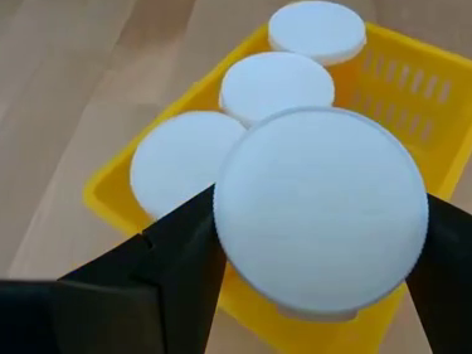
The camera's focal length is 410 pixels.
<question>is the white cap located at (321, 207) more than 2.8 inches across
Write 1 for yes and 0 for no.</question>
<answer>0</answer>
<question>The white cap located at (321, 207) is fixed. To meet it, should the basket located at (427, 91) go farther from the camera or closer to the camera? Reply with one of those two words.</question>
<answer>closer</answer>
<question>For the white cap located at (321, 207), the stationary target, which direction must the basket located at (427, 91) be moved horizontally in the image?</question>
<answer>left</answer>
<question>In the image, should the white cap located at (321, 207) move up or down to reach the basket located at (427, 91)?</question>
<answer>up</answer>
